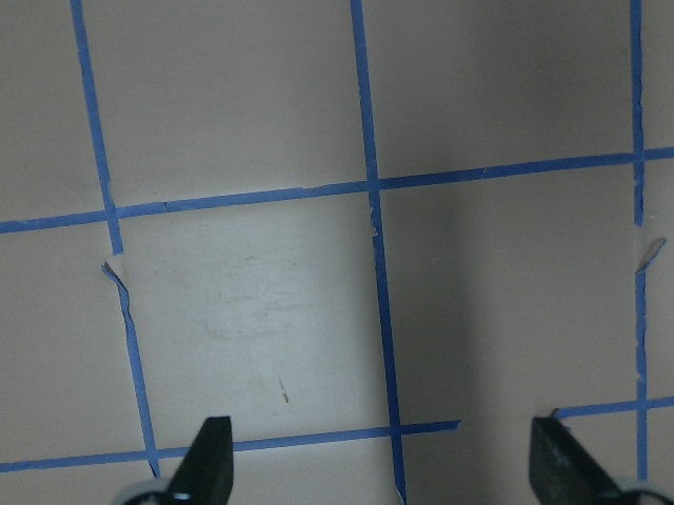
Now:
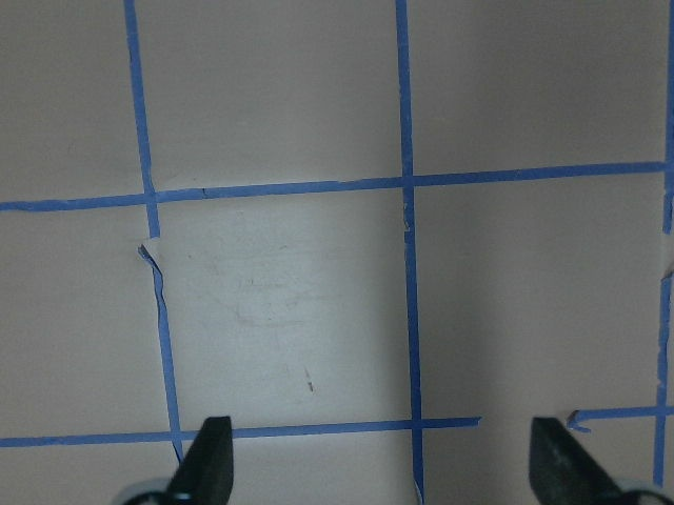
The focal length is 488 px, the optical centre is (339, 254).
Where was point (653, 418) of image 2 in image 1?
[634, 413]
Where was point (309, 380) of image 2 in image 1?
[283, 391]
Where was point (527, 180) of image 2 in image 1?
[494, 178]
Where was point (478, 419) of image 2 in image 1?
[458, 422]
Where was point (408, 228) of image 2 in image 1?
[375, 233]
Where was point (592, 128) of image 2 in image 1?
[557, 123]
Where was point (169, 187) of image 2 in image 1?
[129, 203]
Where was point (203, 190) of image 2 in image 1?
[165, 204]
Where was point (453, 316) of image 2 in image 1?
[426, 319]
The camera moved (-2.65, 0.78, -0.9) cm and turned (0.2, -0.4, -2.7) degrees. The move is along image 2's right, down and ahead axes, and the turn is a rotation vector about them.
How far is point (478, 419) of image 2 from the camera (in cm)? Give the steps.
Match in image 1: (458, 422)
Lens distortion: small
With the camera's turn undone = (458, 422) rotated by (-0.2, 0.4, 2.7) degrees = (454, 430)
Parallax in x = 454 - 478 = -24 px
Pixels from centre = 454 - 339 = 115 px
Depth = (focal length * move right - pixels from centre * move ahead) / parallax = (488 * (-2.65) - 115 * (-0.9)) / (-24) = (-1293.2 - (-103.5)) / (-24) = -1189.7 / (-24) = 49.6 cm
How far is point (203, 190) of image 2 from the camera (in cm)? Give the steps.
Match in image 1: (165, 204)
Lens distortion: small
With the camera's turn undone = (165, 204) rotated by (-0.2, 0.4, 2.7) degrees = (171, 198)
Parallax in x = 171 - 203 = -32 px
Pixels from centre = 171 - 339 = -168 px
Depth = (focal length * move right - pixels from centre * move ahead) / parallax = (488 * (-2.65) - (-168) * (-0.9)) / (-32) = (-1293.2 - 151.2) / (-32) = -1444.4 / (-32) = 45.1 cm
